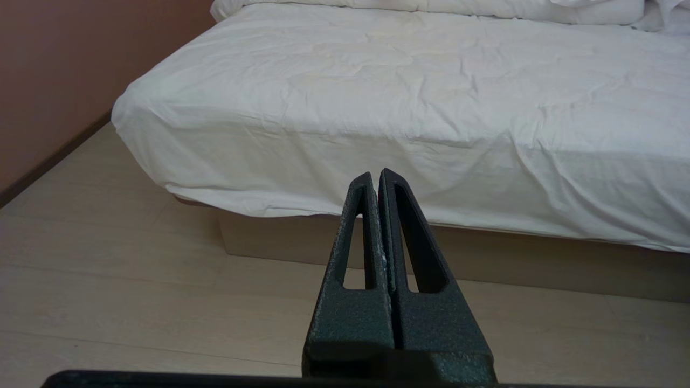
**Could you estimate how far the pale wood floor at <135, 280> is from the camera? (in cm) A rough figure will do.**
106 cm

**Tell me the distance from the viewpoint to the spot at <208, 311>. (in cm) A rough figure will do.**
100 cm

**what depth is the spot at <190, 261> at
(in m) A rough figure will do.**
1.12 m

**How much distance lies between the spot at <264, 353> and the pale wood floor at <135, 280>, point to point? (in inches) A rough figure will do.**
19 in

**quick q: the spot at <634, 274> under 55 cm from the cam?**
no

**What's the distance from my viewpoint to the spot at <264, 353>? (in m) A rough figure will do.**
0.92 m

